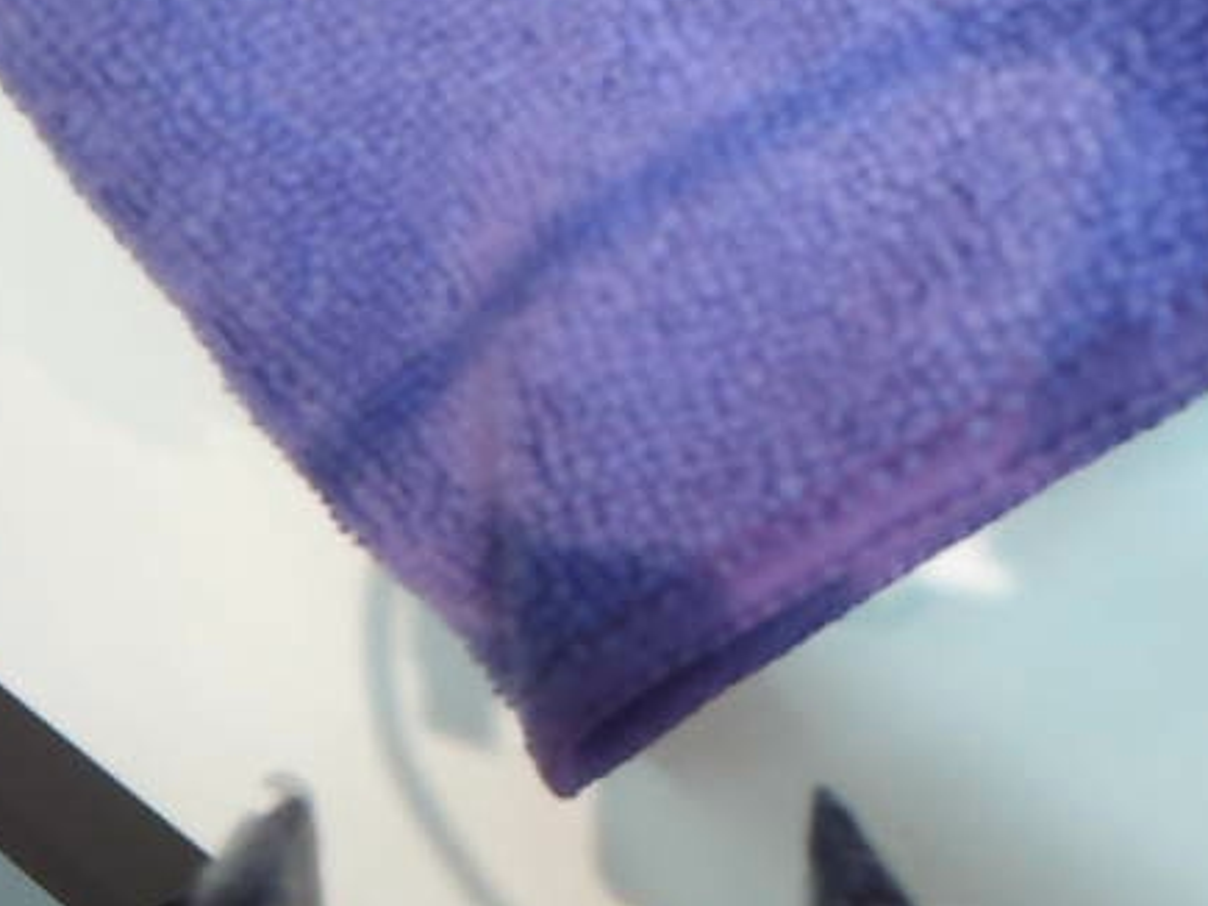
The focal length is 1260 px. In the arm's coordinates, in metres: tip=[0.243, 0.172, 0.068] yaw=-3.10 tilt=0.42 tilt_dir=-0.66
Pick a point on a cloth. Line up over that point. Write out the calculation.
Cloth: at (703, 109)
Going straight down, the gripper lands at: (723, 575)
Error right in the picture ≈ 0.000 m
Error up in the picture ≈ 0.048 m
Picture right, in the arm's axes = (cos(yaw), sin(yaw)) = (cos(-3.10), sin(-3.10)) = (-0.999, -0.042)
Picture up, in the arm's axes = (-sin(yaw), cos(yaw)) = (0.042, -0.999)
Move = error right * picture right + error up * picture up = 0.000 * (-0.999, -0.042) + 0.048 * (0.042, -0.999) = (0.002, -0.048) m
New position = tip + move = (0.243, 0.172) + (0.002, -0.048) = (0.245, 0.124) m
Length of the move = sqrt(0.002^2 + (-0.048)^2) = 0.048 m
Lined up before moving (within 0.02 m)? 0.048 >= 0.02, so no
